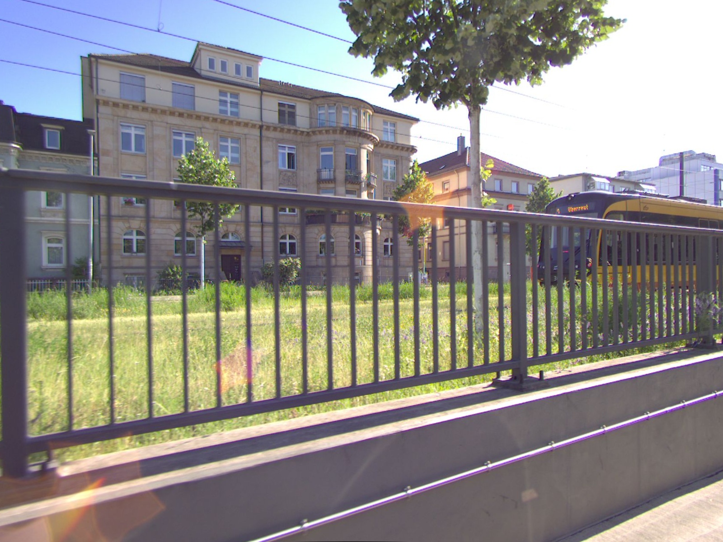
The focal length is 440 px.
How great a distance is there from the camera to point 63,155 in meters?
30.4

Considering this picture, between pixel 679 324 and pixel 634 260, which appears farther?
pixel 679 324

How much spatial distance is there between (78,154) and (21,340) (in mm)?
31920

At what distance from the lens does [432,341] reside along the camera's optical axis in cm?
523

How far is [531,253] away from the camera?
279 centimetres

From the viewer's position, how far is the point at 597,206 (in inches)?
515

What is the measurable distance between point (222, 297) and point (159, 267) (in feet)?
66.0

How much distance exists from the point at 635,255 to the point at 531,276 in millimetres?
1188

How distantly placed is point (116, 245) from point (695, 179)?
9265cm

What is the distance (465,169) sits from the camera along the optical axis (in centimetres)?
459

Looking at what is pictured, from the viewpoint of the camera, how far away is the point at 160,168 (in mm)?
33688

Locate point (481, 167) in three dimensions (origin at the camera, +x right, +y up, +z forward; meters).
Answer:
(1.23, 1.02, 4.59)

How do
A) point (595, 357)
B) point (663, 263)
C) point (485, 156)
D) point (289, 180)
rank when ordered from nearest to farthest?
point (663, 263)
point (595, 357)
point (485, 156)
point (289, 180)

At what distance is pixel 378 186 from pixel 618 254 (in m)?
41.2

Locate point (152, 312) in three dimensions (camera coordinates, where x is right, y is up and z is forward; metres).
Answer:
(-5.27, -1.01, 11.15)

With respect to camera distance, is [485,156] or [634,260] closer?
[634,260]

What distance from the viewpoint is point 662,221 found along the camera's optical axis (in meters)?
3.53

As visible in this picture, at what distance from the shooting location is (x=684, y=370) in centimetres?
337

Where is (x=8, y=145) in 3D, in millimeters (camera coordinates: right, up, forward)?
(-22430, 7687, 27921)

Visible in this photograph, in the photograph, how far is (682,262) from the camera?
3.84 metres

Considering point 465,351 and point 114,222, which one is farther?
point 114,222

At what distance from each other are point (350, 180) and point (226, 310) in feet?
97.1

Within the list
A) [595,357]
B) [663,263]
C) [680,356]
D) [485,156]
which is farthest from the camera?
[485,156]
